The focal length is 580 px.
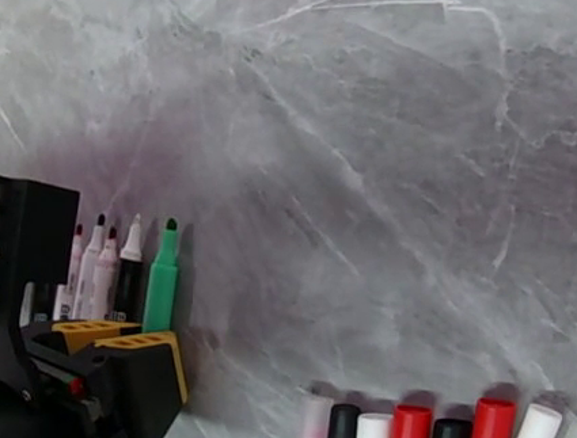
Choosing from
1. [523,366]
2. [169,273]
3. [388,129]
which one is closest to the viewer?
[523,366]

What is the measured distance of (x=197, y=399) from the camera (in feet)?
0.987

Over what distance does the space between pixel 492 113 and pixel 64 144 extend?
11.76 inches

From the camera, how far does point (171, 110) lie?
0.342 m

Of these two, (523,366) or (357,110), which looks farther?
(357,110)

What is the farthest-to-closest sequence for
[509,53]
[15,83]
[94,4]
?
[15,83] > [94,4] > [509,53]

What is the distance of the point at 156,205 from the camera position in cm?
33.7

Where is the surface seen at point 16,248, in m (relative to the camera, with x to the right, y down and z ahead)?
(-0.107, 0.012, 0.209)

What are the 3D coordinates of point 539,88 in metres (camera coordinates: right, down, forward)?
(0.110, -0.057, 0.229)

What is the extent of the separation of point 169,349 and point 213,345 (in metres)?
0.031

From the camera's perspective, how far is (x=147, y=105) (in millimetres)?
355

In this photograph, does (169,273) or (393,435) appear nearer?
(393,435)

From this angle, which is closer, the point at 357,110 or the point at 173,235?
the point at 357,110

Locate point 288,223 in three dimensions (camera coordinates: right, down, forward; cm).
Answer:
(0.0, 0.2, 28.7)

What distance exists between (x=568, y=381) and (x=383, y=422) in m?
0.080

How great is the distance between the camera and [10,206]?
214 mm

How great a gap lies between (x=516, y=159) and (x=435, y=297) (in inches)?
2.72

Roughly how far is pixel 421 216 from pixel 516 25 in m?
0.100

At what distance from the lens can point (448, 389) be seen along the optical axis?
0.233 metres

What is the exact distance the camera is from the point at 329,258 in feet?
0.893

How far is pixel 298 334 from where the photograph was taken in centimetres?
27.5

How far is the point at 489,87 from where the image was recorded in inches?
9.50

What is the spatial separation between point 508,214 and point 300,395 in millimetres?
128
